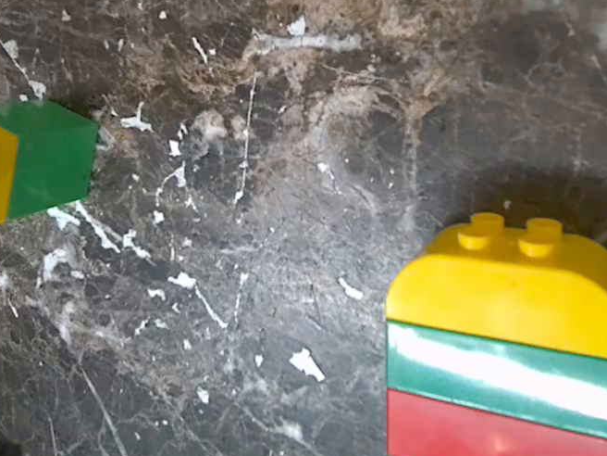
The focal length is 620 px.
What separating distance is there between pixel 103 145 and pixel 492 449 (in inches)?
7.11

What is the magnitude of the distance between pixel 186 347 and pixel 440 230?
119mm

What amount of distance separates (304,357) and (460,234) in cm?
9.0

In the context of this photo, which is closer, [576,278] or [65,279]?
[576,278]

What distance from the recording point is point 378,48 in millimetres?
194

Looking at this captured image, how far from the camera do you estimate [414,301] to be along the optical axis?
0.576ft

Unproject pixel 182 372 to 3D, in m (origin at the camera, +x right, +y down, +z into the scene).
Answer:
(-0.048, 0.052, 0.268)

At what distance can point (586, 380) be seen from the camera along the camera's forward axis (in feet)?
0.519

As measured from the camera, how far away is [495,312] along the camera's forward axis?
16.5 cm

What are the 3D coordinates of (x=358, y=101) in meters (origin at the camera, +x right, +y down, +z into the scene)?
(0.019, -0.040, 0.203)

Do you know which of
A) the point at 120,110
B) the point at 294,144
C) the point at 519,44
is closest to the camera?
the point at 519,44

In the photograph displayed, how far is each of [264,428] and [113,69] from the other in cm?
14.4

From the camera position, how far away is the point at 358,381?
22.9cm

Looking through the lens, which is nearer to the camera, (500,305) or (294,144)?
(500,305)

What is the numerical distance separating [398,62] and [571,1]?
0.176 ft

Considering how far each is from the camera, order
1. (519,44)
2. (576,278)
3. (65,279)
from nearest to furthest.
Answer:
(576,278) → (519,44) → (65,279)

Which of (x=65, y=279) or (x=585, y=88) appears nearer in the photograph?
(x=585, y=88)

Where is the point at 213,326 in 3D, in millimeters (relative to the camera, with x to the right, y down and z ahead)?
(-35, 34, 255)

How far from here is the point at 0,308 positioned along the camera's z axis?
0.316m

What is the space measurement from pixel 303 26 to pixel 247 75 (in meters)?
0.028

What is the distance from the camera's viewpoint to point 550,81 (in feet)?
0.568

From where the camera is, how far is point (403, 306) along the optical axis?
17.8cm

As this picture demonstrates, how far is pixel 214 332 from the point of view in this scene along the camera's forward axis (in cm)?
25.5
